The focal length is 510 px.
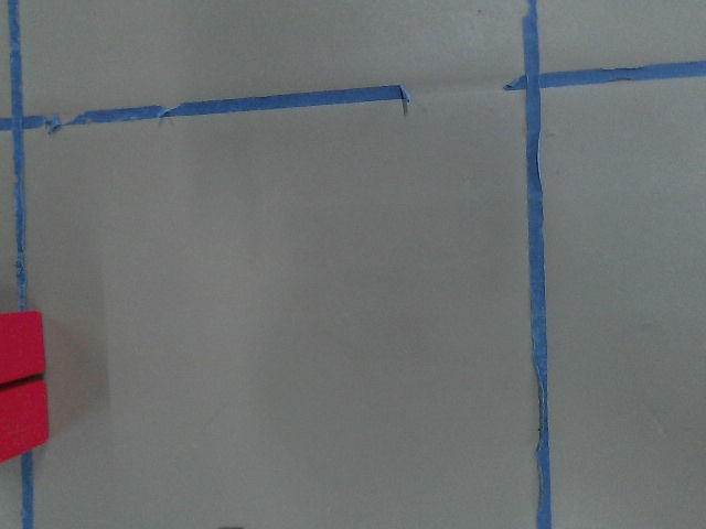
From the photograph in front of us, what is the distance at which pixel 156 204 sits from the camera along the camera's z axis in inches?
15.42

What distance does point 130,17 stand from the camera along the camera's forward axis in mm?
394

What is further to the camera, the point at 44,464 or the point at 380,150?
the point at 44,464

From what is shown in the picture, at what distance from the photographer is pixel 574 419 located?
349 mm

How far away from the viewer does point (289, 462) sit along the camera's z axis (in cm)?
37.8

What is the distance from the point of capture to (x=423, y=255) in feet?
1.193

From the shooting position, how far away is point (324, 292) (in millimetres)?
374

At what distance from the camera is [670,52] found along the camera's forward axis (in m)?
0.340

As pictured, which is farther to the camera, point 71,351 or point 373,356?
point 71,351

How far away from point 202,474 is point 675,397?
1.119 ft

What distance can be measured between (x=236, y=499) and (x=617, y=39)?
1.399 feet

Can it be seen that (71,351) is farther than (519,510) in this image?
Yes

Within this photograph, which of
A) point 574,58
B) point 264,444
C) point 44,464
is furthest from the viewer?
point 44,464

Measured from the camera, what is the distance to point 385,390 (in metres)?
0.368

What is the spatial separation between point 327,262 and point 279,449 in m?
0.143

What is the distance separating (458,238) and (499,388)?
0.357ft

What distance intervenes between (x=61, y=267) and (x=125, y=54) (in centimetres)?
17.4

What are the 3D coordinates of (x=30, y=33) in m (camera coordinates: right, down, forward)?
(-0.260, -0.184, 0.406)

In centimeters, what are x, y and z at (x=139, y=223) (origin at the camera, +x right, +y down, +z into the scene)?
(-16.6, -3.1, 39.4)

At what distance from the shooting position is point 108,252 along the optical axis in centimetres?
39.7

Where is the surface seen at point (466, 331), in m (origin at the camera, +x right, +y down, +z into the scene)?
(0.079, 0.048, 0.359)

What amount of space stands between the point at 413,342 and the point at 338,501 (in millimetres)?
130

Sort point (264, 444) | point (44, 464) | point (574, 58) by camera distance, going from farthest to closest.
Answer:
point (44, 464) > point (264, 444) > point (574, 58)
